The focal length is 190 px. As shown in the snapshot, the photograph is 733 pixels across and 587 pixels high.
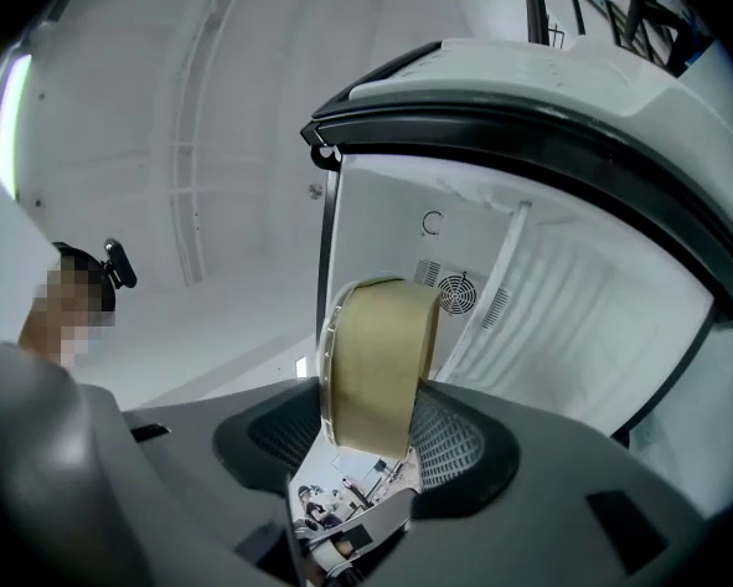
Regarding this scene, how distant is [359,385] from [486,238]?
32.5 centimetres

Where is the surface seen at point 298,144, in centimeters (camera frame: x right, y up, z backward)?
(-86.8, 188.4, -192.0)

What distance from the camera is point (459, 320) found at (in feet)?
1.18

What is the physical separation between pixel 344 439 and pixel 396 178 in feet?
0.82

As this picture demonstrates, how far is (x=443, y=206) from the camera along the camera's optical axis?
311 mm

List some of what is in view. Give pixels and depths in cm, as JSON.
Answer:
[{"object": "container", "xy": [376, 366], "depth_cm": 8.3}]

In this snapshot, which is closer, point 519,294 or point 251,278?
point 519,294

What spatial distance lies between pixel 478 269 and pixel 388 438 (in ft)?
1.05

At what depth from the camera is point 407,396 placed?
3.17 inches

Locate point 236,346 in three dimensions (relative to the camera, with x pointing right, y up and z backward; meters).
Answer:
(-1.048, -0.437, -1.317)

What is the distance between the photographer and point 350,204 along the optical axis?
22.0cm

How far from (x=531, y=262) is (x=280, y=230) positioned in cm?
261.8

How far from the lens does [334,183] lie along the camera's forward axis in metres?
0.21

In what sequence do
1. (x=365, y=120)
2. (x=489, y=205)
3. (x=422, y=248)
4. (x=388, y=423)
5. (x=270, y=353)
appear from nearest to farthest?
1. (x=388, y=423)
2. (x=365, y=120)
3. (x=489, y=205)
4. (x=422, y=248)
5. (x=270, y=353)

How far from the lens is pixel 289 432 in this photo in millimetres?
66

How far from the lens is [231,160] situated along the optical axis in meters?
1.44

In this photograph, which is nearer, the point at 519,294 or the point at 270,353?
the point at 519,294

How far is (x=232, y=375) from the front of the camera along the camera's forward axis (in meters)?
1.25
